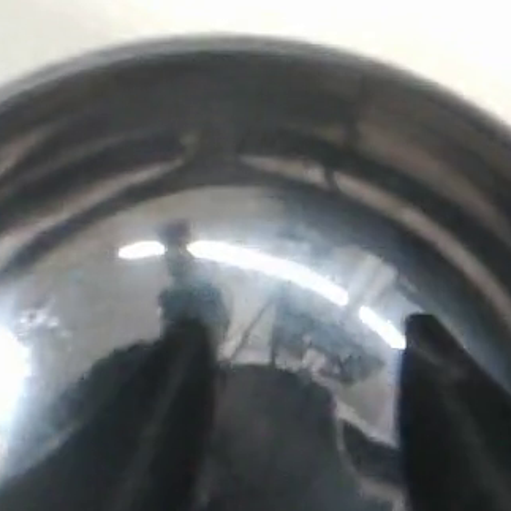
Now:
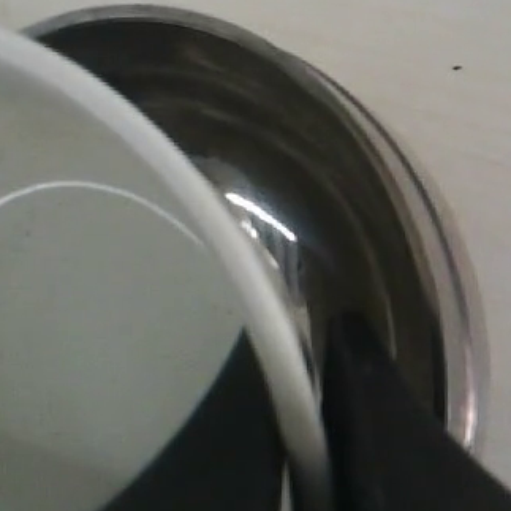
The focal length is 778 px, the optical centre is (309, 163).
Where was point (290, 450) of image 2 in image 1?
on the gripper
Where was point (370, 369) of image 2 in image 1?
on the gripper
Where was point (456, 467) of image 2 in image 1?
on the gripper
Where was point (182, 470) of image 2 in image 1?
on the gripper
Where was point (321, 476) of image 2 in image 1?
on the gripper
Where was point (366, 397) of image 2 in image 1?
on the gripper
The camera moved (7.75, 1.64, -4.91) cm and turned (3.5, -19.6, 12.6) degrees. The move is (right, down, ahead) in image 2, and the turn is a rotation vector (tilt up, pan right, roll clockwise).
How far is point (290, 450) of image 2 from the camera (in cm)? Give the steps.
Same point in image 1: it moves with the camera, so can't triangulate
Depth ≈ 8.5 cm
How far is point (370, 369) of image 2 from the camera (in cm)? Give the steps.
Same point in image 1: it moves with the camera, so can't triangulate
Depth ≈ 9.8 cm
